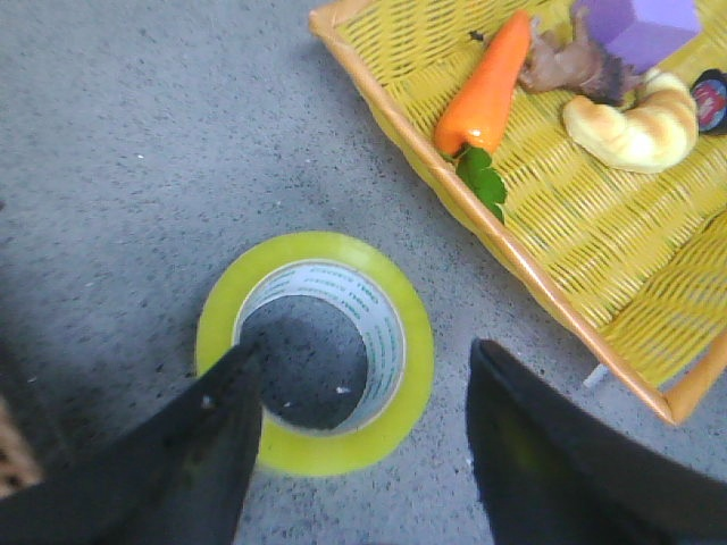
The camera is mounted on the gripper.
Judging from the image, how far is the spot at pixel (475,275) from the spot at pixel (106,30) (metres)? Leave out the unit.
0.263

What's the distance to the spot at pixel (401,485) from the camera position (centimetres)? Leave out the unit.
28.7

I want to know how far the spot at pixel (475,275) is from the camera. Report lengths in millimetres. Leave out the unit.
345

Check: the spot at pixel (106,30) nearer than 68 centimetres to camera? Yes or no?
Yes.

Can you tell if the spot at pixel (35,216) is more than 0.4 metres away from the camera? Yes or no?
No.

